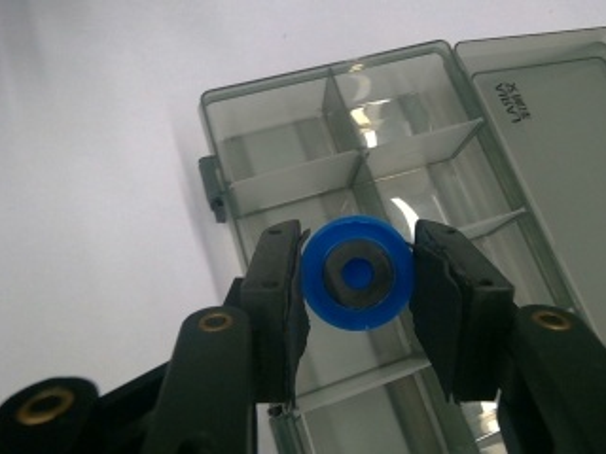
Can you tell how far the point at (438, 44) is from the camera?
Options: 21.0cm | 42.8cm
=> 21.0cm
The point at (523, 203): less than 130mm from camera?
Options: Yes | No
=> No
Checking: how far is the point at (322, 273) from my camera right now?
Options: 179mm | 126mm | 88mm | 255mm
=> 88mm
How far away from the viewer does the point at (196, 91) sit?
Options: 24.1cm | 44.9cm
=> 24.1cm
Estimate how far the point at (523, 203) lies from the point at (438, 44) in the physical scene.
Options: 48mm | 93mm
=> 93mm
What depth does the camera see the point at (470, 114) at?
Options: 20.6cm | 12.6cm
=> 20.6cm
